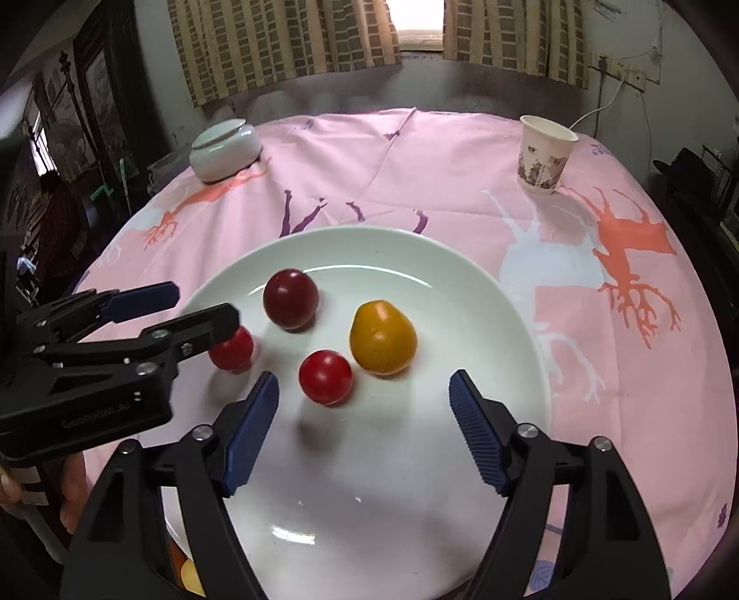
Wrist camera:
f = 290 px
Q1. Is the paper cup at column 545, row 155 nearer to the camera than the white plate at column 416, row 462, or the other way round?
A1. the white plate

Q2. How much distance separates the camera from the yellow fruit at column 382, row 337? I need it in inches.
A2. 5.9 inches

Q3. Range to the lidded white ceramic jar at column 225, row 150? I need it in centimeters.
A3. 38.8 centimeters

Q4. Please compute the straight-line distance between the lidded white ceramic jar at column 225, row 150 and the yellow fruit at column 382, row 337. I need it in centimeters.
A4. 43.7 centimeters

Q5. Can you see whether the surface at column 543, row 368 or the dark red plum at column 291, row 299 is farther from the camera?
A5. the dark red plum at column 291, row 299

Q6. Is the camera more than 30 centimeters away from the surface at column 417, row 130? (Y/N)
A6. Y

